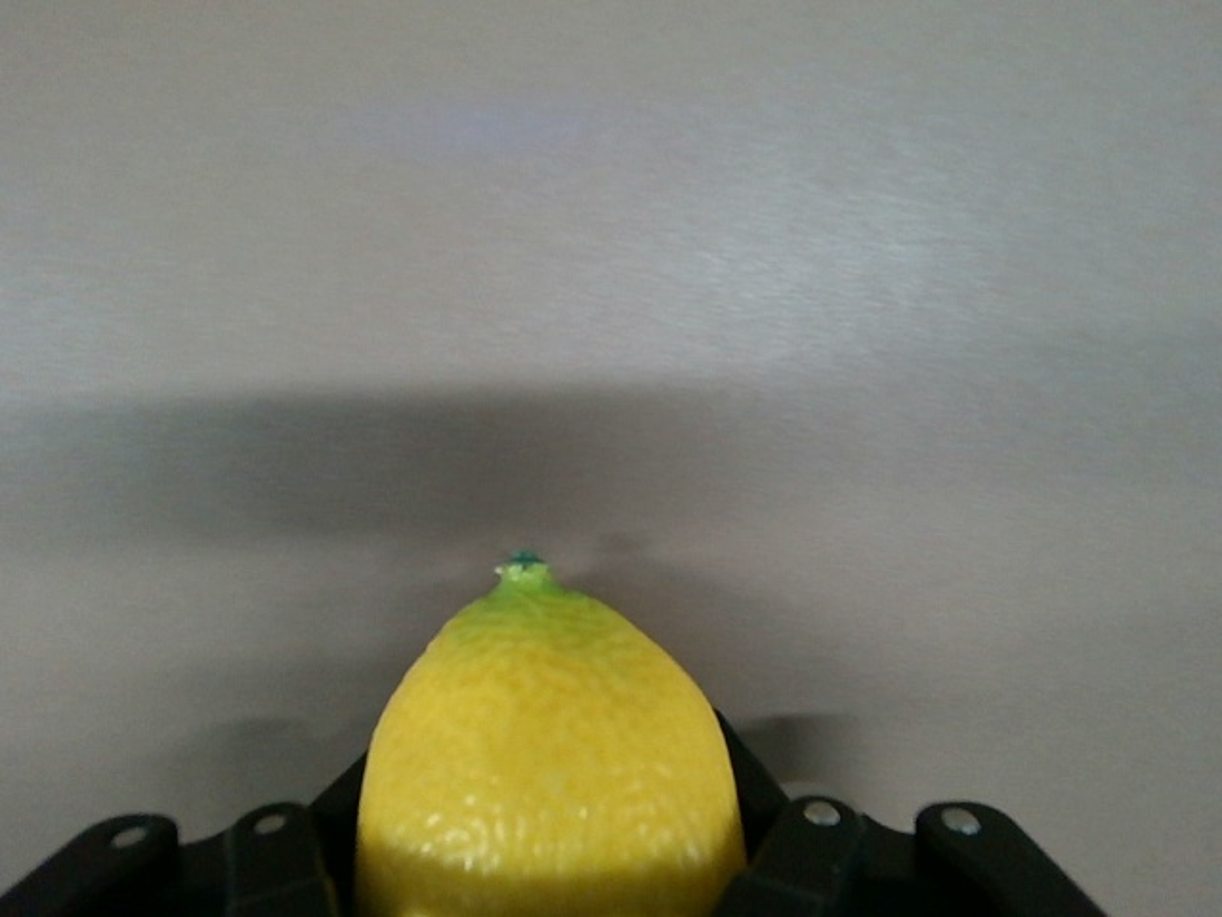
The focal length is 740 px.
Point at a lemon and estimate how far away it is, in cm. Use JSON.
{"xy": [548, 774], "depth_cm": 9.8}
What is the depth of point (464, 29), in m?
0.133
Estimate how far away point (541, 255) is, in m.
0.139
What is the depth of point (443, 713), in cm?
10.7
